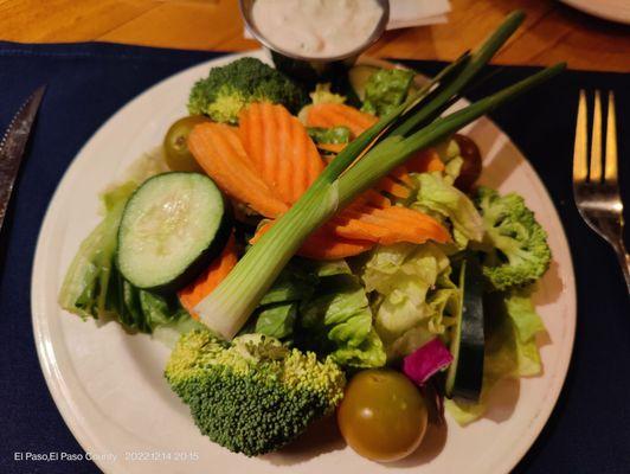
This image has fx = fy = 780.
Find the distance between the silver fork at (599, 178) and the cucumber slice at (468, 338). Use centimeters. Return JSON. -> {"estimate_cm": 11.5}
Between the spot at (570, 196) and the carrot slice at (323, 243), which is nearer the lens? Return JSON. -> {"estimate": "carrot slice at (323, 243)"}
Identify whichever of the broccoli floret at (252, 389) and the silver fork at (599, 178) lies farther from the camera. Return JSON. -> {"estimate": "silver fork"}
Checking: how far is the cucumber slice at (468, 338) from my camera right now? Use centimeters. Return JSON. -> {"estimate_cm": 28.3}
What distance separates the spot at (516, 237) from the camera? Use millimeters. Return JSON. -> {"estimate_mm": 310}
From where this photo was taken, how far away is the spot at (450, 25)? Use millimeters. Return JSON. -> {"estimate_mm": 405}
